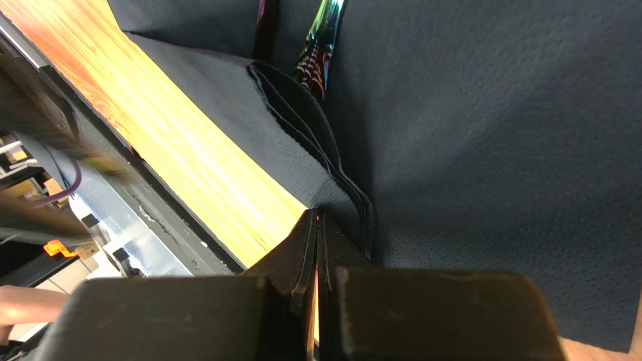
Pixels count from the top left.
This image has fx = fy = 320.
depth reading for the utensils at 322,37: 0.099 meters
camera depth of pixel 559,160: 0.077 meters
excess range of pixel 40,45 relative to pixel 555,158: 0.217 meters
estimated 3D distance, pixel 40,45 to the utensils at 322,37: 0.332 meters
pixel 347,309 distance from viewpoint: 0.032 meters
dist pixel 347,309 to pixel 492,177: 0.076 meters
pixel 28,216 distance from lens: 0.096 meters
